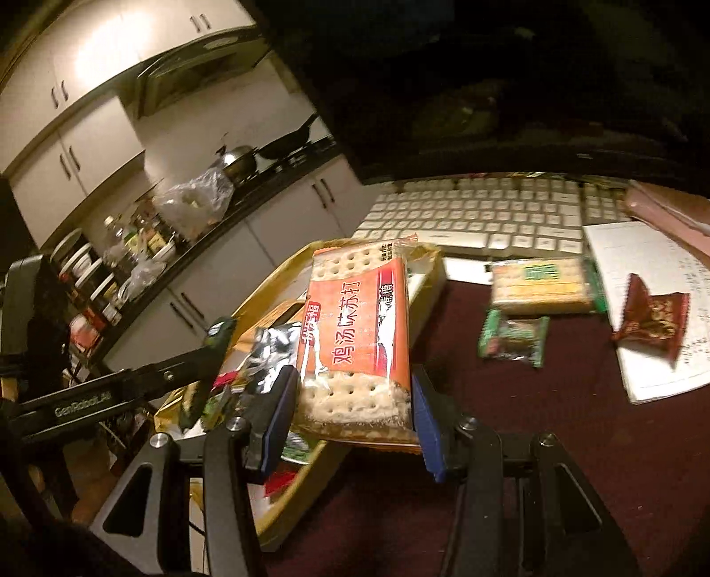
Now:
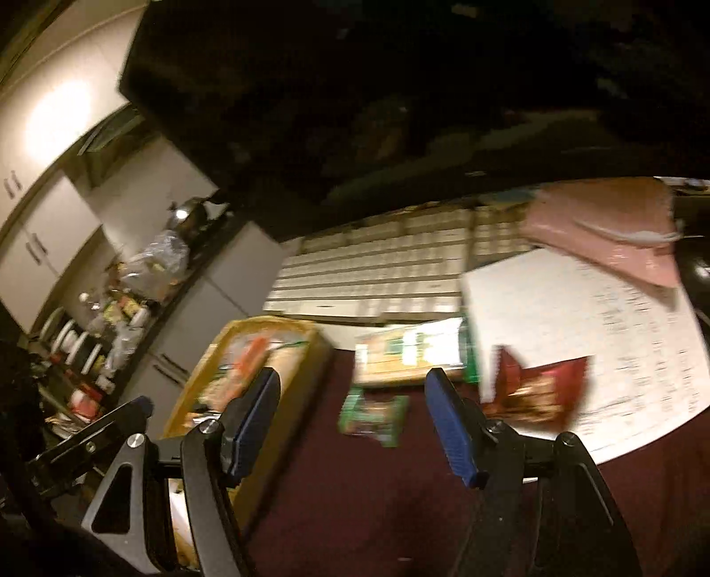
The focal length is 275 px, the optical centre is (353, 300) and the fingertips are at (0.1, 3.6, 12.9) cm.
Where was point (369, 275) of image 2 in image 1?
[488, 215]
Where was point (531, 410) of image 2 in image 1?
[660, 328]
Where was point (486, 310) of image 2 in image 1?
[608, 256]
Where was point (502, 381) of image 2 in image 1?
[640, 301]
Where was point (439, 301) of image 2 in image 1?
[566, 244]
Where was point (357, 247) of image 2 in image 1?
[469, 192]
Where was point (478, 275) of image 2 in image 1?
[596, 230]
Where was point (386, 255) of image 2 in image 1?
[502, 203]
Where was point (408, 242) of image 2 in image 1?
[524, 196]
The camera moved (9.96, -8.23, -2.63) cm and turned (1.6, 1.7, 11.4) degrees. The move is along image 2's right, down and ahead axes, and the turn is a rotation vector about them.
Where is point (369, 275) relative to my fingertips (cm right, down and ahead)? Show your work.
Match in image 1: (488, 215)
Lens distortion: too large to triangulate
Estimated depth ≈ 29.0 cm
Right of the camera = (x - centre x) × depth / focal length = (369 - 353) × 29.0 / 275 = 1.7 cm
Down from the camera = (y - centre y) × depth / focal length = (275 - 300) × 29.0 / 275 = -2.6 cm
From the fingertips = (right, down, depth) - fingertips = (1.7, -2.6, 29.0) - (0.1, 3.6, 12.9) = (1.6, -6.2, 16.1) cm
Would the fingertips close on that exact spot? no
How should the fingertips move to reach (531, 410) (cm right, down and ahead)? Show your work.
Match in image 1: (660, 328)
Lens distortion: too large to triangulate
Estimated depth ≈ 12.2 cm
Right of the camera ≈ 10.1 cm
Down from the camera ≈ 6.2 cm
From the fingertips = (right, down, depth) - fingertips = (10.1, 6.2, 12.2) - (0.1, 3.6, 12.9) = (10.0, 2.6, -0.7) cm
Would the fingertips close on that exact spot? no
